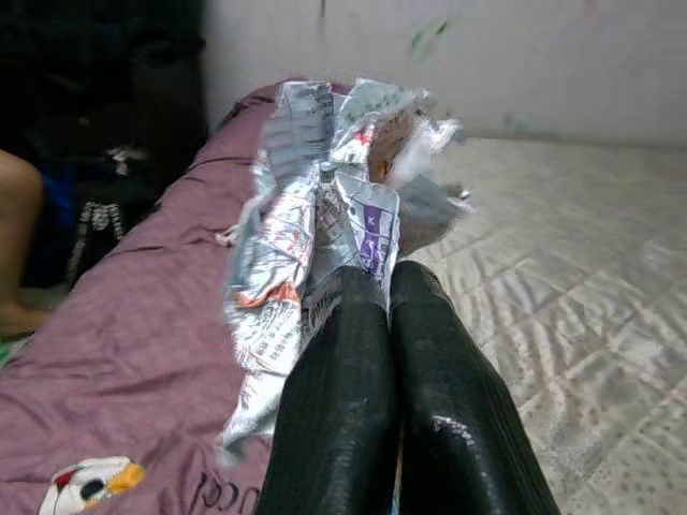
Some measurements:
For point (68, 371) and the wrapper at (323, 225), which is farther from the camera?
It would be point (68, 371).
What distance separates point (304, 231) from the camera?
Estimated at 12.3 cm.
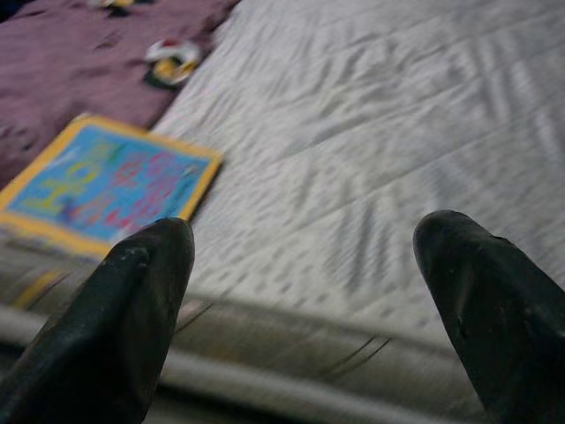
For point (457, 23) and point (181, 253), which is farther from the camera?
It would be point (457, 23).
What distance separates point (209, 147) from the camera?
Estimated at 44.6 cm.
